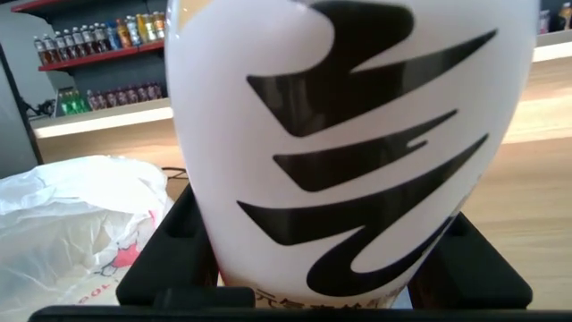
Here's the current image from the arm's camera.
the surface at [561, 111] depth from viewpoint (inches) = 17.8
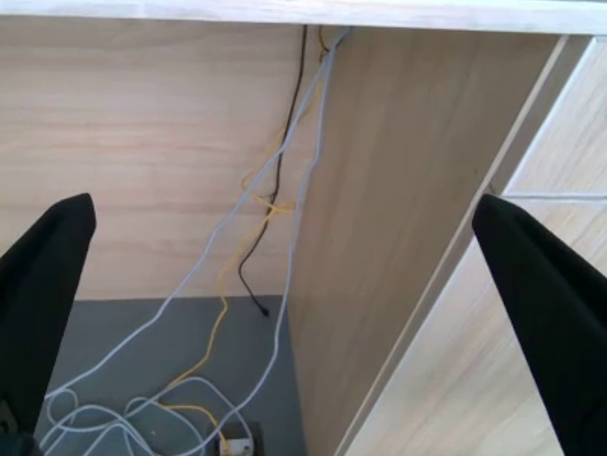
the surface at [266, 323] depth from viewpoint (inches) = 45.4
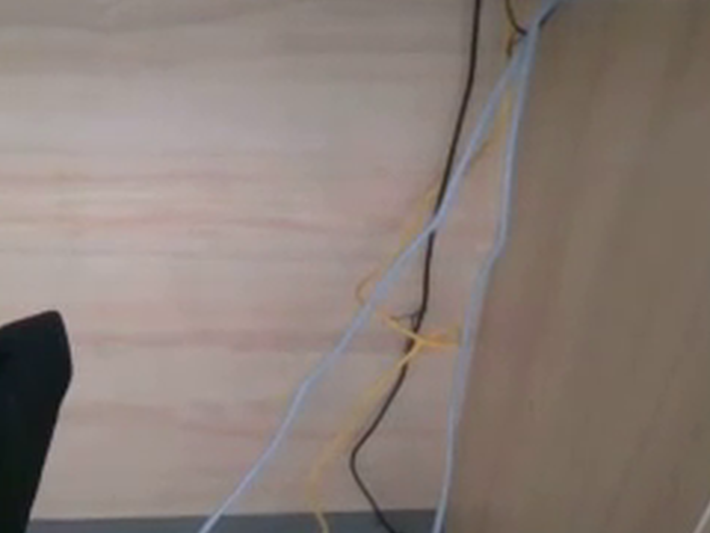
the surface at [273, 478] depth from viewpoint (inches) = 44.4
